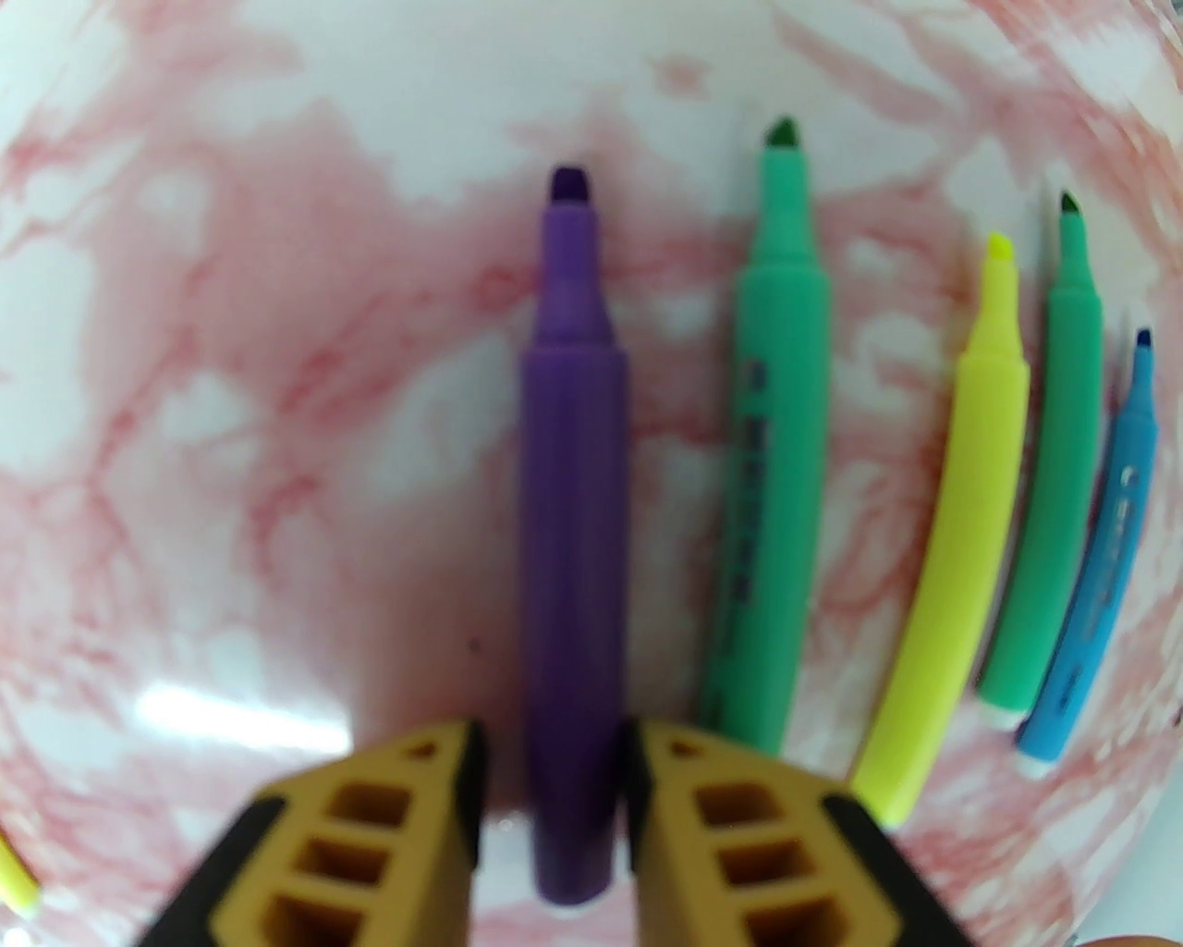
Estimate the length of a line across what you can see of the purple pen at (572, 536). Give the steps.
Real size ≈ 1.4 cm
Edges: (521, 536), (626, 536)
Size in the image = 626 − 521 = 105 px
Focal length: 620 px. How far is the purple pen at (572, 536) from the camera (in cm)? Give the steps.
Depth = focal length × real size / size in the image = 620 × 1.4 / 105 = 8.3 cm
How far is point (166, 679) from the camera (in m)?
0.086
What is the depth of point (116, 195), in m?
0.078
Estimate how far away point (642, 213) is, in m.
0.089
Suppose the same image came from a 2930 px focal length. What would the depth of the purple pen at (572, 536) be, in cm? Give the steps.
Depth = focal length × real size / size in the image = 2930 × 1.4 / 105 = 39.1 cm
